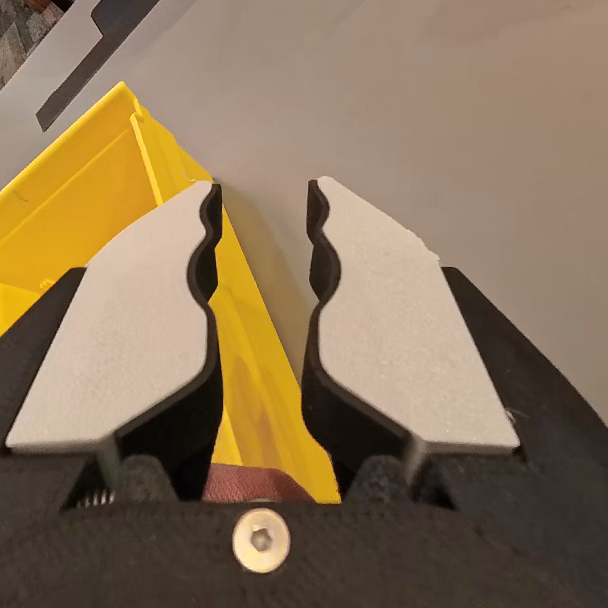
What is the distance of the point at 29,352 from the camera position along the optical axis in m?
0.07

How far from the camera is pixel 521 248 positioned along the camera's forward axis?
0.24 m

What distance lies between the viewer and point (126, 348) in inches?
2.98

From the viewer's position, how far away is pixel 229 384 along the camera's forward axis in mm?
190

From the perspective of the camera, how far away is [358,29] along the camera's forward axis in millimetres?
312

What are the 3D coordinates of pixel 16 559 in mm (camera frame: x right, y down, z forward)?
(-30, 26, 51)

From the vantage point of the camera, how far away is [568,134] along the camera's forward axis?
0.777 ft

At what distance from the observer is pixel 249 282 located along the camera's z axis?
0.29m

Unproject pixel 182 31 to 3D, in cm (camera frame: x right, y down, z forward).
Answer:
(-12.5, -27.7, 41.1)

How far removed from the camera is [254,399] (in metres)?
0.21

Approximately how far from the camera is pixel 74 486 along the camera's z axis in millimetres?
61

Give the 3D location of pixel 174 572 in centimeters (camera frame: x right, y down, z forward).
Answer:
(-1.4, 2.6, 5.1)
